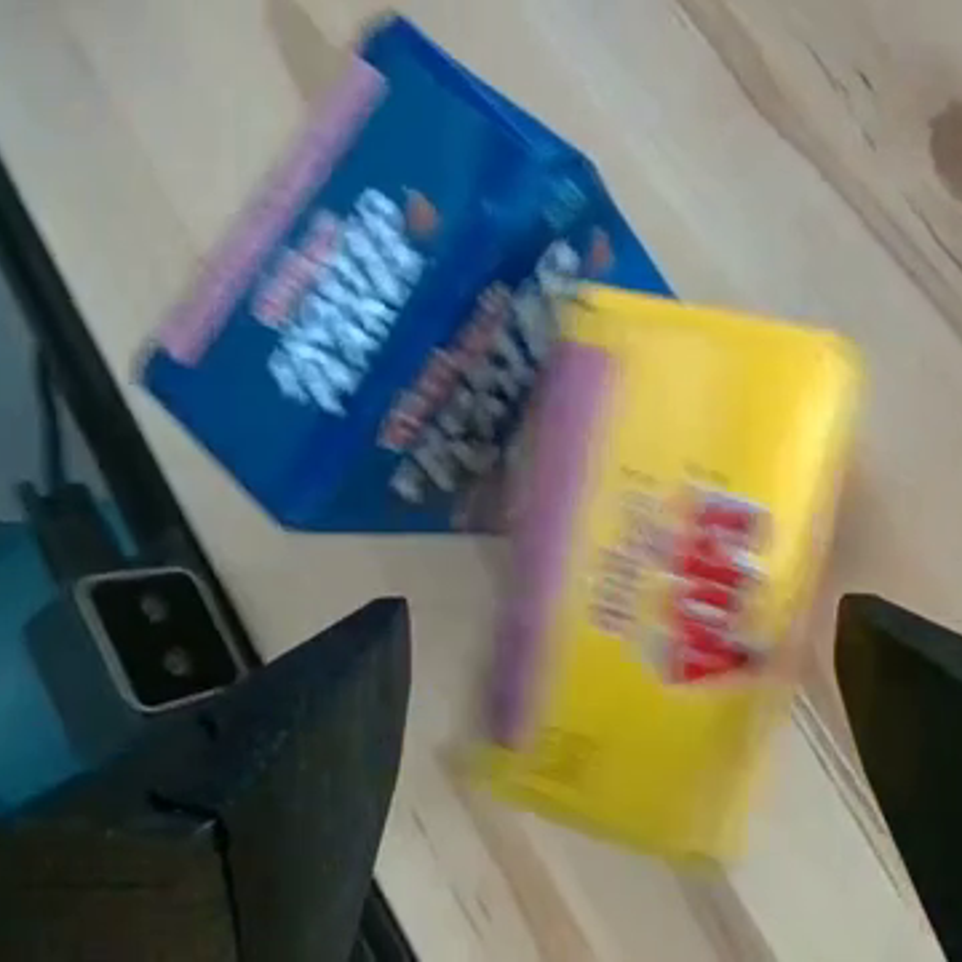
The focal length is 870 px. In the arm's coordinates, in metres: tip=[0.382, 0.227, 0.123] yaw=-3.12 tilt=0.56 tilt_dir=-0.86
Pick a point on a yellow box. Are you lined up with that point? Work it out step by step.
Yellow box: pixel (682, 578)
Where the gripper would land: (634, 628)
Offset right in the picture: about 0.006 m
Offset up in the picture: about 0.007 m
Picture right, in the arm's axes = (cos(yaw), sin(yaw)) = (cos(-3.12), sin(-3.12)) = (-1.000, -0.022)
Picture up, in the arm's axes = (-sin(yaw), cos(yaw)) = (0.022, -1.000)
Move = offset right * picture right + offset up * picture up = 0.006 * (-1.000, -0.022) + 0.007 * (0.022, -1.000) = (-0.006, -0.007) m
Target = tip + move = (0.382, 0.227) + (-0.006, -0.007) = (0.376, 0.220) m
Distance to move = sqrt((-0.006)^2 + (-0.007)^2) = 0.009 m
Lined up (within 0.02 m)? 0.009 < 0.02, so yes
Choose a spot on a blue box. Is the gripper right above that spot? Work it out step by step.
Blue box: pixel (380, 281)
Where the gripper would land: (634, 628)
Offset right in the picture: about -0.038 m
Offset up in the picture: about 0.049 m
Picture right, in the arm's axes = (cos(yaw), sin(yaw)) = (cos(-3.12), sin(-3.12)) = (-1.000, -0.022)
Picture up, in the arm's axes = (-sin(yaw), cos(yaw)) = (0.022, -1.000)
Move = offset right * picture right + offset up * picture up = -0.038 * (-1.000, -0.022) + 0.049 * (0.022, -1.000) = (0.039, -0.048) m
Target = tip + move = (0.382, 0.227) + (0.039, -0.048) = (0.421, 0.179) m
Distance to move = sqrt(0.039^2 + (-0.048)^2) = 0.062 m
Lined up (within 0.02 m)? 0.062 >= 0.02, so no
